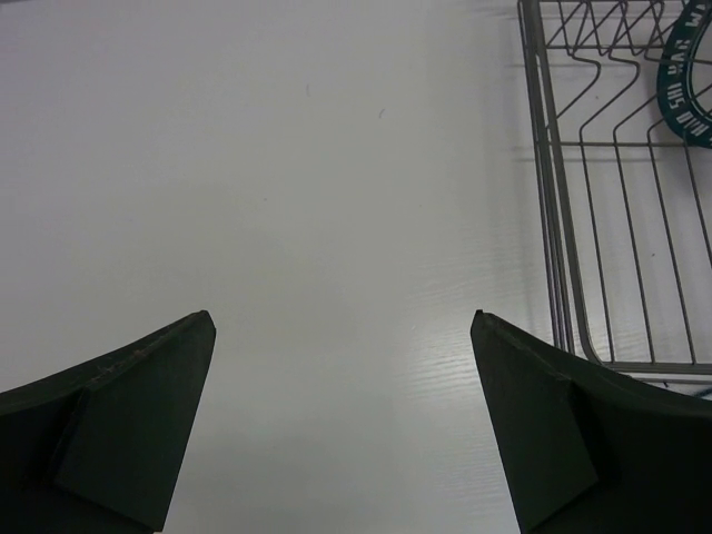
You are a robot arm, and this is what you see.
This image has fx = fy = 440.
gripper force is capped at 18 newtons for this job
> Does the spot at pixel (530, 491) appear closer to the camera than the rack near (579, 223) in this picture? (yes/no)
yes
> how far away is the spot near (688, 78) from the camera in this shot
The camera is 39.3 cm from the spot near (688, 78).
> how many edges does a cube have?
12 edges
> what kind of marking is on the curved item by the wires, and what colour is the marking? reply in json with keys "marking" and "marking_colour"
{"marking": "printed letters", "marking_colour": "white"}
> Say the depth of the spot at pixel (121, 433).
Roughly 9.3 cm.
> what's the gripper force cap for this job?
18 newtons
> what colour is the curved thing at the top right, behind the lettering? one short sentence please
it's dark green.
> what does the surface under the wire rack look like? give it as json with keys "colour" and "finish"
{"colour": "white", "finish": "smooth and slightly shiny"}
